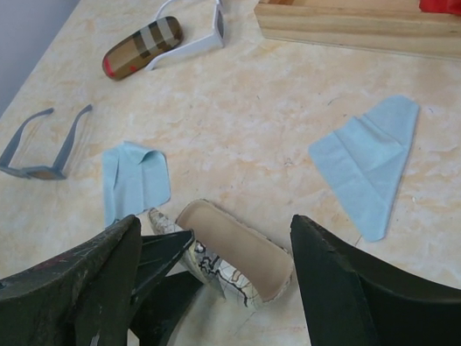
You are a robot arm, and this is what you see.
sideways move to the thin light blue cleaning cloth at pixel 134,169: Left by 13 centimetres
the thin light blue cleaning cloth at pixel 134,169 approach depth from the gripper tips: 25 centimetres
